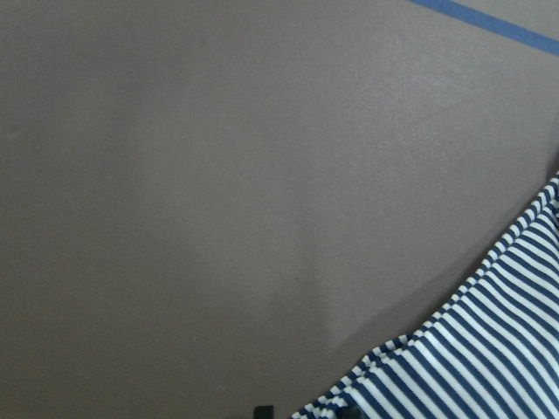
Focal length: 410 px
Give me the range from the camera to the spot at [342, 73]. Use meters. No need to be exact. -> 0.20 m
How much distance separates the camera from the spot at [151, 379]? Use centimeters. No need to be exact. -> 16 cm
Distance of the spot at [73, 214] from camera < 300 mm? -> Yes
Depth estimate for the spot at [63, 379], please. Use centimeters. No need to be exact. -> 16 cm
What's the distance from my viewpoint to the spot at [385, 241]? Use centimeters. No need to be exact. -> 19 cm
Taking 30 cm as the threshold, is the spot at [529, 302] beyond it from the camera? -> No
